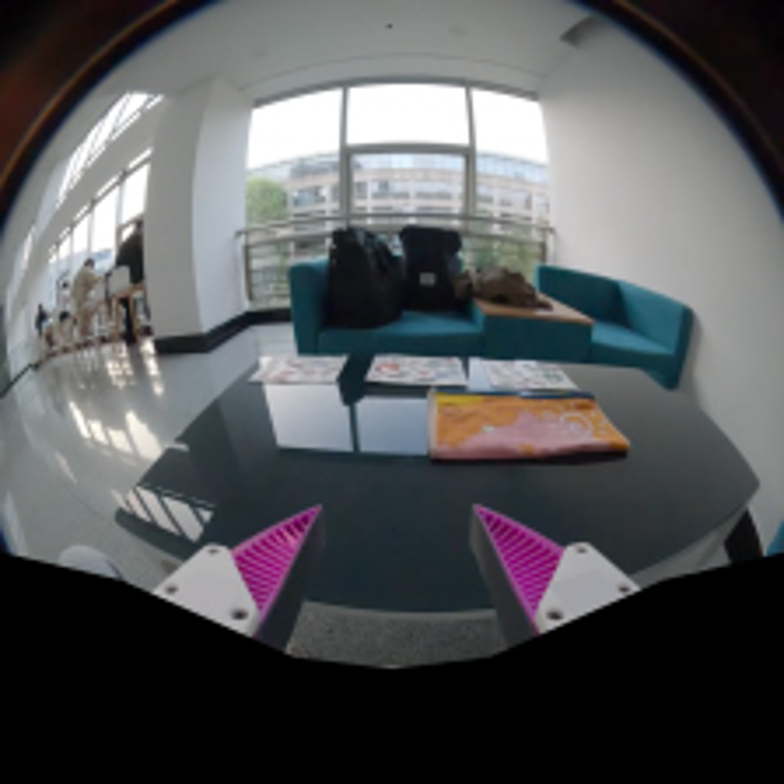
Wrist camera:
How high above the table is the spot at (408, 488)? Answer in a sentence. Relative to the table, the height of the spot at (408, 488) is 0.0 centimetres.
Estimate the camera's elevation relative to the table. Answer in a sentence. The camera is 27.8 centimetres above the table.
